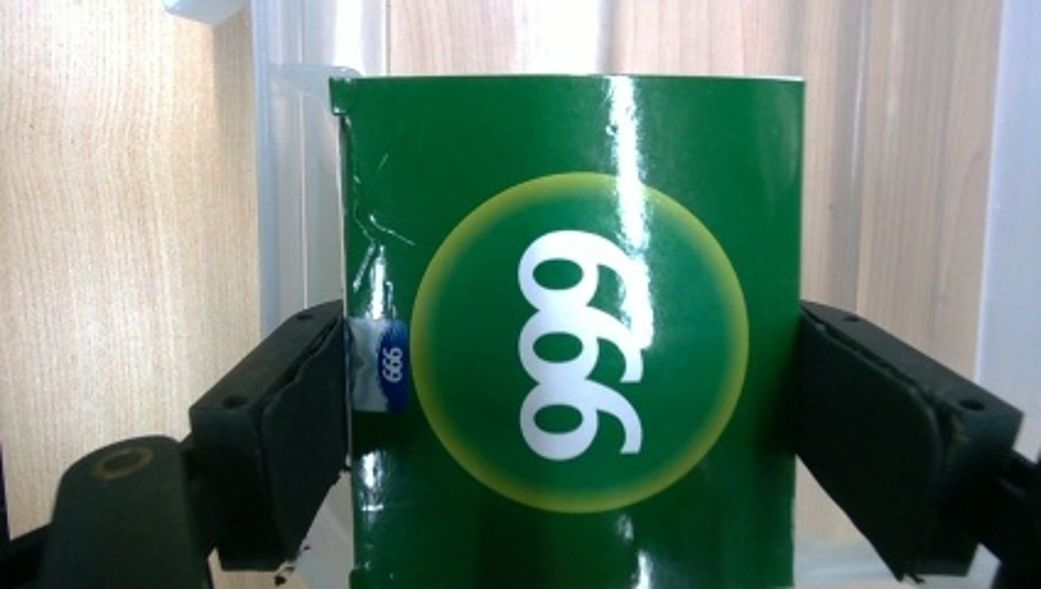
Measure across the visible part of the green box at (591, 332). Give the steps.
Actual span ≈ 7.0 cm
Edge pixels: (349, 332), (794, 332)
Span in the image = 794 - 349 = 445 px
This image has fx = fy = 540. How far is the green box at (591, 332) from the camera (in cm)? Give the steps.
Depth = focal length * actual span / span in the image = 540 * 7.0 / 445 = 8.5 cm
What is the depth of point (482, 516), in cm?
8.5
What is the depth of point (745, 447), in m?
0.085
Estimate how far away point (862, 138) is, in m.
0.200
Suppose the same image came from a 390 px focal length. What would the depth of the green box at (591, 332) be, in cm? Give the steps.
Depth = focal length * actual span / span in the image = 390 * 7.0 / 445 = 6.1 cm
